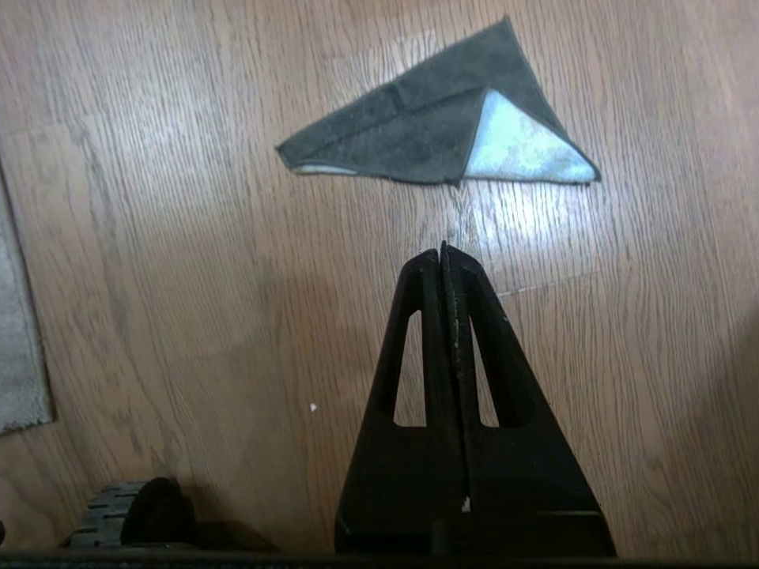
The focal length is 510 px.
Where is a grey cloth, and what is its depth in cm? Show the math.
Pixel: (399, 137)
Endpoints: (391, 82), (442, 182)
Apparent size = √((442 − 391)² + (182 − 82)²) = 112 px
Physical size ≈ 12.5 cm
Depth = focal length × physical size / apparent size = 510 × 12.5 / 112 = 56.9 cm
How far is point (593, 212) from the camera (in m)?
0.561
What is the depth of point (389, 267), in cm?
57.1
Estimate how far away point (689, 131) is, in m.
0.556
